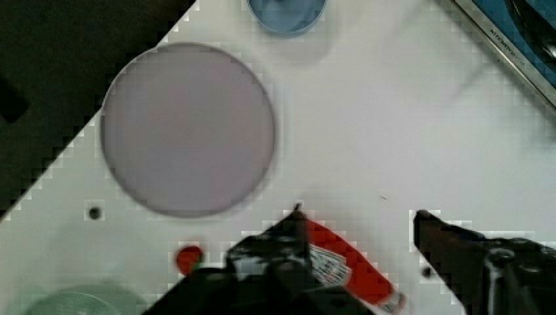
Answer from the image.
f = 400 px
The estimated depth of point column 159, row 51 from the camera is 518 mm.
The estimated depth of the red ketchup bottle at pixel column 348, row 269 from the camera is 513 mm.
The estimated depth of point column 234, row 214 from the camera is 526 mm.
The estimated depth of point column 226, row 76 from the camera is 518 mm.
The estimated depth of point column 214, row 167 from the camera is 522 mm.
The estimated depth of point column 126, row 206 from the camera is 540 mm.
